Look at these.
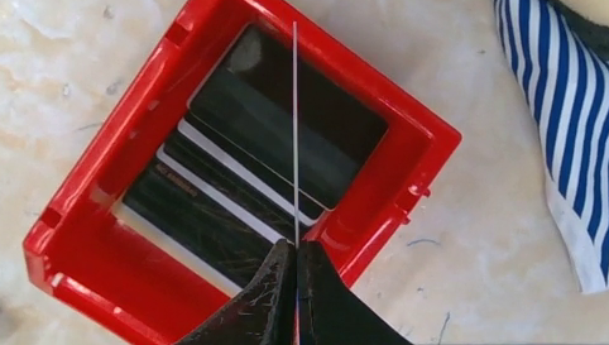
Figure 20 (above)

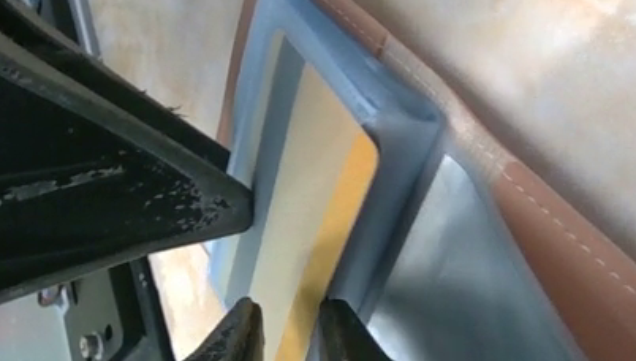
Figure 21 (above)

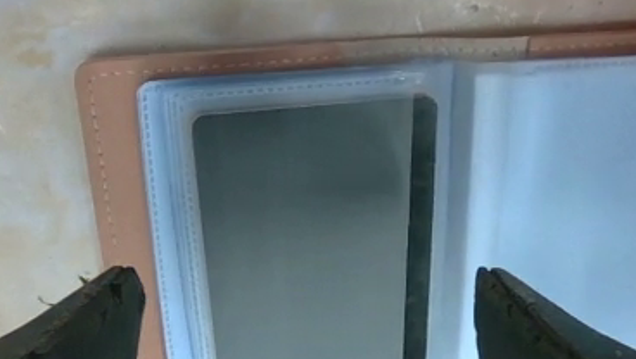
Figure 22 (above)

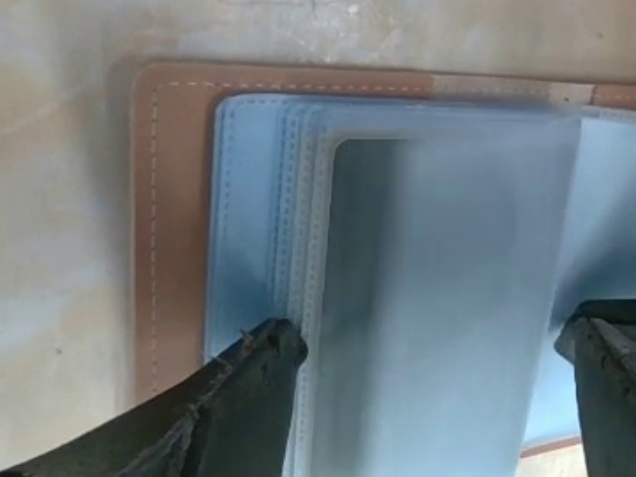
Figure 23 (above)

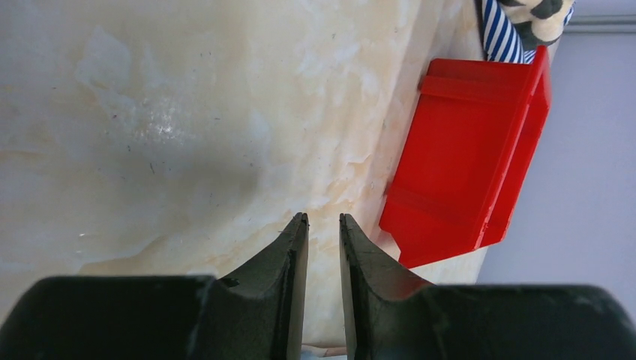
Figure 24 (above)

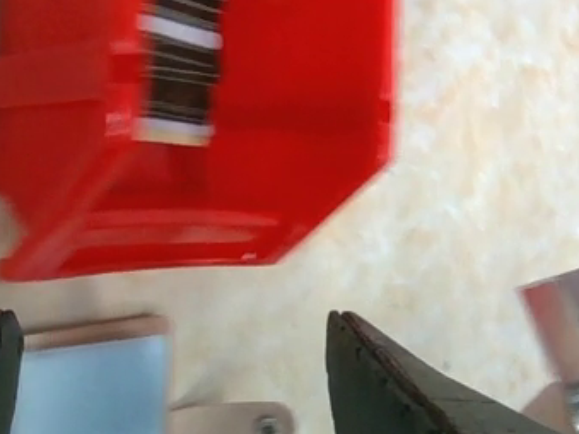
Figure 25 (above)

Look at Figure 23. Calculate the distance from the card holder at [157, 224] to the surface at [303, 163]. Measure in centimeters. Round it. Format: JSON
{"answer_cm": 3}
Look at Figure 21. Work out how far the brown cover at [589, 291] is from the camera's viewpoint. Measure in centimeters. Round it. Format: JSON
{"answer_cm": 11}
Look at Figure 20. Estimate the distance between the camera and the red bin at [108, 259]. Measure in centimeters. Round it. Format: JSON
{"answer_cm": 27}
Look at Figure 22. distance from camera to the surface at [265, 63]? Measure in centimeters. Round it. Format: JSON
{"answer_cm": 17}
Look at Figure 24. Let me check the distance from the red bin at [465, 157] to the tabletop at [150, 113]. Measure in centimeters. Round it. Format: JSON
{"answer_cm": 20}
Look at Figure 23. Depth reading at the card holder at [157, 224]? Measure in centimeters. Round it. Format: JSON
{"answer_cm": 15}
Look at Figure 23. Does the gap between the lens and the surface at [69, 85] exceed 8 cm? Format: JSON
{"answer": true}
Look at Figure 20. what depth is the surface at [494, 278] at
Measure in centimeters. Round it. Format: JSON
{"answer_cm": 31}
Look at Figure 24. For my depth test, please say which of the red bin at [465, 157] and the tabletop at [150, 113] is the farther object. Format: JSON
{"answer": "red bin"}
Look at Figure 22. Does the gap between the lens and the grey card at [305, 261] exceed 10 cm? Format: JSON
{"answer": true}
